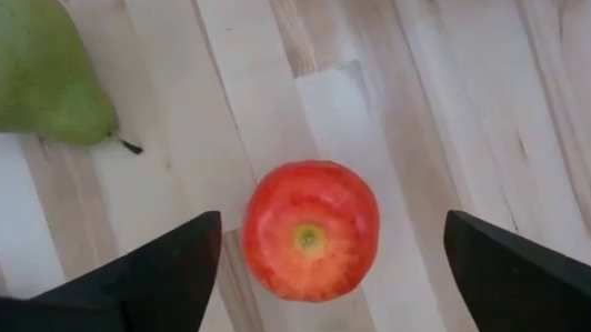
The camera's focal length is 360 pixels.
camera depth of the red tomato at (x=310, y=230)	0.168 metres
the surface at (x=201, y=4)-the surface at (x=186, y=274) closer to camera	the surface at (x=186, y=274)
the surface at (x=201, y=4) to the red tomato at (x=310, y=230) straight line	0.162 metres
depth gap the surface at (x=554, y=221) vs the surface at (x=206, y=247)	0.141 metres
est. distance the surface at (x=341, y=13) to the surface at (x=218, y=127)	0.108 metres
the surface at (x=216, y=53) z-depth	0.231 metres
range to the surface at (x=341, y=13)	0.233 metres
